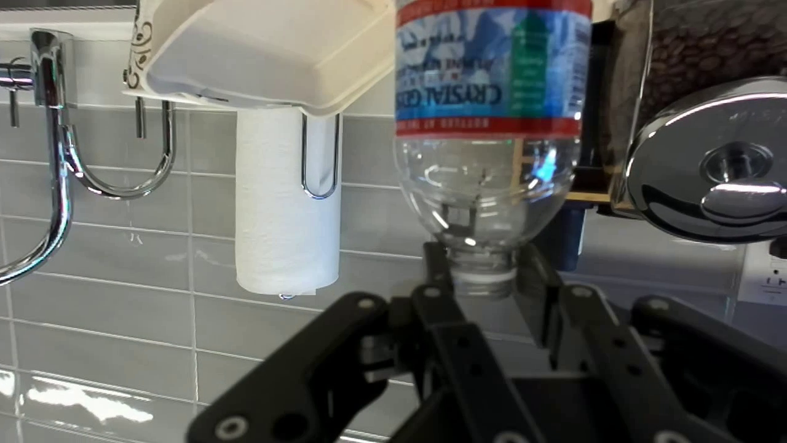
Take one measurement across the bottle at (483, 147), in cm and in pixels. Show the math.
True size ≈ 5.9 cm
Edges: (395, 147), (579, 147)
Size in pixels = 579 - 395 = 184 px
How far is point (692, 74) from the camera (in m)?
0.278
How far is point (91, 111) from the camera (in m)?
0.745
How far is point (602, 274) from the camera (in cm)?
60.4
